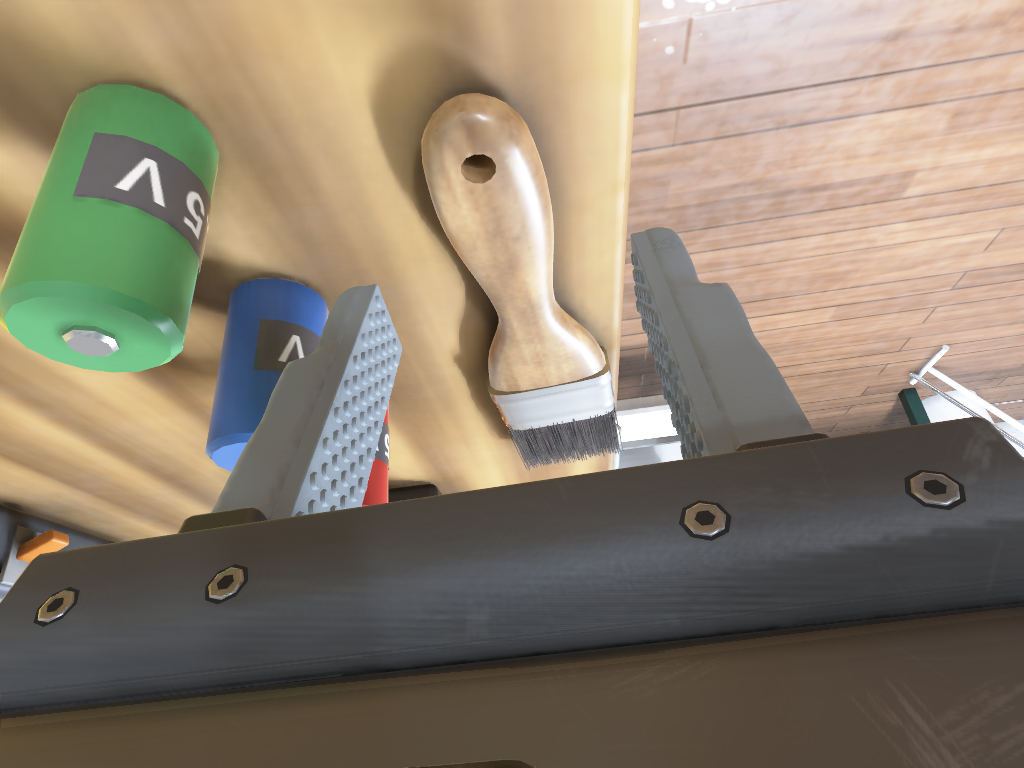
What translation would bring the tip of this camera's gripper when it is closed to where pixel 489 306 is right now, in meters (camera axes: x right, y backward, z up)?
(-0.007, -0.072, 0.006)

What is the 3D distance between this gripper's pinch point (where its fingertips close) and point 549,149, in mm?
43

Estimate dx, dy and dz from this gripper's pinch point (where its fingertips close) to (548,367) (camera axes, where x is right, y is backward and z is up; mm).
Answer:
(15, -86, -16)

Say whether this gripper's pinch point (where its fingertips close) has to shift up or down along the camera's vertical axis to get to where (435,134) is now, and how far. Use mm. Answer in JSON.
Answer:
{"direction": "up", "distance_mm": 36}

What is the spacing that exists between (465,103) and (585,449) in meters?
0.217

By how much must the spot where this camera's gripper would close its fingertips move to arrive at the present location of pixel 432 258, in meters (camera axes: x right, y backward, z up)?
(-0.025, -0.046, 0.018)

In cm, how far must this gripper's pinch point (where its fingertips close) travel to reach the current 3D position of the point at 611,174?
5.1

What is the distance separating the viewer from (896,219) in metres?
1.519

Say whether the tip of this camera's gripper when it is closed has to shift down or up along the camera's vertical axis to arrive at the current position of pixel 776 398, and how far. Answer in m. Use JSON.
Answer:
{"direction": "down", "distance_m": 0.024}

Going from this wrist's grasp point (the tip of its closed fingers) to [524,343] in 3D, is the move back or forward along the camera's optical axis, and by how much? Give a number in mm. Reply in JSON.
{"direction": "forward", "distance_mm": 70}

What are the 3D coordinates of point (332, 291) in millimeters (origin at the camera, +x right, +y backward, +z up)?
(-61, -208, 31)

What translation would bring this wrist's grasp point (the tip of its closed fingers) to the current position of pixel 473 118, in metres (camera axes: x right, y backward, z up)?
(-0.008, 0.012, 0.038)

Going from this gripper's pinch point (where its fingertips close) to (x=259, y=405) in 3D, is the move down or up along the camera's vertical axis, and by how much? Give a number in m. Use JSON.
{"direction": "down", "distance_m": 0.028}

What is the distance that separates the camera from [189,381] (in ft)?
0.825

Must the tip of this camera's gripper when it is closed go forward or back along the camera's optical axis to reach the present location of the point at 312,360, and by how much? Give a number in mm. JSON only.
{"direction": "back", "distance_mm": 27}

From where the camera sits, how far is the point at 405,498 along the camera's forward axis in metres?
0.379

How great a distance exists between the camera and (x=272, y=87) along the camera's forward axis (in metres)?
0.140

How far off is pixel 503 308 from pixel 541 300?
0.042 ft

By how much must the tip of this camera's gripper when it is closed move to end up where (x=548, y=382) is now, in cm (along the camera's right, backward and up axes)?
(1.5, -9.5, -2.2)
